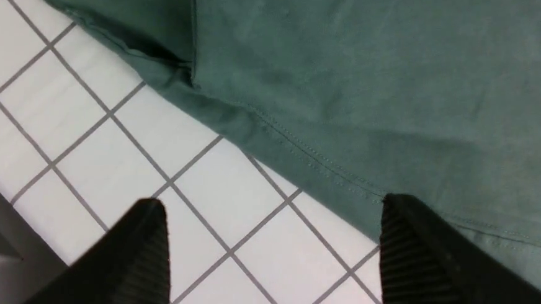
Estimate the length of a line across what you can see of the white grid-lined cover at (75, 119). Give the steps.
Actual span ~ 9.6 cm
Edge pixels: (7, 198), (125, 64)
Apparent span = sqrt((125 - 7)**2 + (198 - 64)**2) = 179 px
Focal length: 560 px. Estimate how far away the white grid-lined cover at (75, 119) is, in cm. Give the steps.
Depth = focal length * actual span / apparent span = 560 * 9.6 / 179 = 30.0 cm
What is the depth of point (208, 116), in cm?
28.8
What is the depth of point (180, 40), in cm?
29.4
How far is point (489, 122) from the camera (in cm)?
28.2
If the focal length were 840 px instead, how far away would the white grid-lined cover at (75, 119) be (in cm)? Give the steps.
Depth = focal length * actual span / apparent span = 840 * 9.6 / 179 = 45.1 cm
